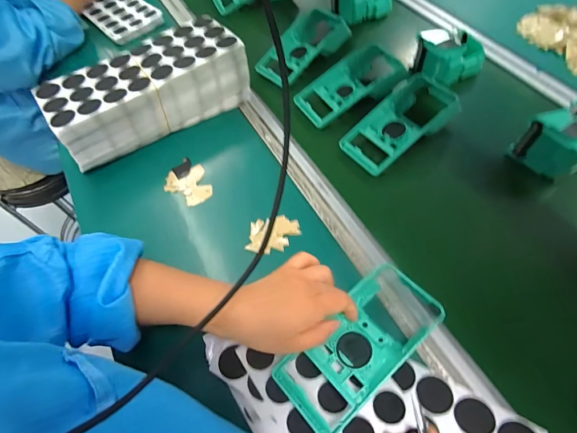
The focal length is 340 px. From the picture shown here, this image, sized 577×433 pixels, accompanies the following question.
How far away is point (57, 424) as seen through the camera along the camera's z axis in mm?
202

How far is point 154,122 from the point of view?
525 mm

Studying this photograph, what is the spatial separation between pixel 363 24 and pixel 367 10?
0.105 feet

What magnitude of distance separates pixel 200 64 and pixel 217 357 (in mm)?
416

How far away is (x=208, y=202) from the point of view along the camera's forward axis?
0.569 m

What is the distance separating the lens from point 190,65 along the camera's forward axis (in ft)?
1.668

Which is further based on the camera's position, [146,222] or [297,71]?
[297,71]

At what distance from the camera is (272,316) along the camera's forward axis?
310mm

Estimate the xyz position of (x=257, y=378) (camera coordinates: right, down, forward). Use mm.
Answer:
(-33, 168, 346)

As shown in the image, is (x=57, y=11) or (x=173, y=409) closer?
(x=173, y=409)

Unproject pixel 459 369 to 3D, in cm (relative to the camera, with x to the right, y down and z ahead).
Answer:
(17.9, 16.1, 35.3)

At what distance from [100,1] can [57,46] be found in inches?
7.44

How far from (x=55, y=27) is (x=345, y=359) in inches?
31.97

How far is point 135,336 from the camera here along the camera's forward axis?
1.040ft

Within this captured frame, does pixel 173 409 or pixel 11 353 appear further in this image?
pixel 173 409

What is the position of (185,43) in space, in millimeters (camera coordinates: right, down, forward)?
(-166, -278, 542)

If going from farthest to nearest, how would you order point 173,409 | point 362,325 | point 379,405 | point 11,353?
point 362,325
point 379,405
point 173,409
point 11,353

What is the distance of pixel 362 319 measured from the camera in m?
0.379

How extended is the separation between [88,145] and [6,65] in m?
0.316

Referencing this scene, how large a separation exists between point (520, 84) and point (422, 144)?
248 millimetres

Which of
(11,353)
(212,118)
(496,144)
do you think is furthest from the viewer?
(212,118)

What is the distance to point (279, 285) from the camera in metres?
0.329

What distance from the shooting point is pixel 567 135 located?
428mm
